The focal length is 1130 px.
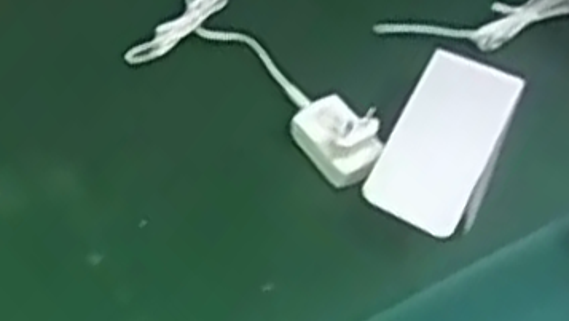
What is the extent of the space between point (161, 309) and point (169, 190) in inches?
3.34

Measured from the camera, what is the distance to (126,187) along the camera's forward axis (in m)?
0.778

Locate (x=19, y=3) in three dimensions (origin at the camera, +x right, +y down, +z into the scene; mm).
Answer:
(-199, -117, 836)

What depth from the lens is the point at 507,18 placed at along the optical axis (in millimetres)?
863

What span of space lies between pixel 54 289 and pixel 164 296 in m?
0.073

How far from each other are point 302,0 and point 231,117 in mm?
263

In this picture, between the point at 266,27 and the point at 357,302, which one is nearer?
the point at 357,302

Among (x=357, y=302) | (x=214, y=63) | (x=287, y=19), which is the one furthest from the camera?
(x=287, y=19)

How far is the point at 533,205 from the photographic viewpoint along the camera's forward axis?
877 millimetres

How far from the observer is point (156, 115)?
0.804 m

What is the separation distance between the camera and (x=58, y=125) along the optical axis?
80.4 cm

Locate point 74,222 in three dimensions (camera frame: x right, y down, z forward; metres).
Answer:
(-0.137, 0.041, 0.735)

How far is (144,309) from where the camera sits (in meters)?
0.742

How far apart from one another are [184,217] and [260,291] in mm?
75

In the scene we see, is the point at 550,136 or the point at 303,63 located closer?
the point at 550,136

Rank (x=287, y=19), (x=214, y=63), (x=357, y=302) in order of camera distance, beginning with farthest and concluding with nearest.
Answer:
(x=287, y=19) > (x=214, y=63) > (x=357, y=302)

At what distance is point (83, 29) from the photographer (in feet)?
2.725

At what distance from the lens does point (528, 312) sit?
2.289 feet

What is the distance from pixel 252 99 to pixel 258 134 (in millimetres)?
27

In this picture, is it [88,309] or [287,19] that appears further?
[287,19]

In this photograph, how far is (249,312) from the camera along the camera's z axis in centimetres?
75.2

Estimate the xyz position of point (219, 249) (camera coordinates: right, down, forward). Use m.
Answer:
(-0.044, 0.061, 0.770)

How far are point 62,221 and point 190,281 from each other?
0.097 meters
